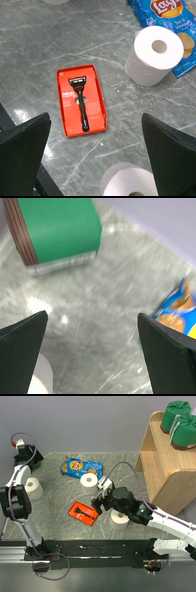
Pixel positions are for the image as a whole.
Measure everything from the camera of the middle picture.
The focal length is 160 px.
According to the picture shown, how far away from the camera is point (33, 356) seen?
120 mm

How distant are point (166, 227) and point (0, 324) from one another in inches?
14.41

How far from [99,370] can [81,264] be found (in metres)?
0.206

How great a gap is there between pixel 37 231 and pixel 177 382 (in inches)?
8.03

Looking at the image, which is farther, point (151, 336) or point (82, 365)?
point (82, 365)

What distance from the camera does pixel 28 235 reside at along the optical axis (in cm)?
19.4

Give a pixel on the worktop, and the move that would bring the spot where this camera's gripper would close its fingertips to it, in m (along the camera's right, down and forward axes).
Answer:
[102,300], offset (0.015, -0.010, 0.167)

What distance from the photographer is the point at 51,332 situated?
28.4 cm

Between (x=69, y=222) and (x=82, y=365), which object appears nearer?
(x=69, y=222)

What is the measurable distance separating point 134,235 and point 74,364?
0.968 feet

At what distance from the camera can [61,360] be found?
0.283 metres

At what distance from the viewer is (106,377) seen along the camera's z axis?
0.984 feet

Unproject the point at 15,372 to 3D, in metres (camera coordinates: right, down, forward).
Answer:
(-0.049, 0.045, 0.093)

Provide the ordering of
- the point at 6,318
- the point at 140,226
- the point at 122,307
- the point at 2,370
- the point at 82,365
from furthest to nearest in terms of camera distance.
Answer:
1. the point at 140,226
2. the point at 122,307
3. the point at 82,365
4. the point at 6,318
5. the point at 2,370

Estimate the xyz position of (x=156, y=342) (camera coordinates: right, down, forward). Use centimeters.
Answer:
(3.7, 3.0, 10.1)

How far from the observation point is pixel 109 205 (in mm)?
346

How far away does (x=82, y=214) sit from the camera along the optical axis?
0.701ft

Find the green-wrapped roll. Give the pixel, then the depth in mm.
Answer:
(59, 230), 204 mm

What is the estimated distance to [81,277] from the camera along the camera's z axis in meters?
0.311
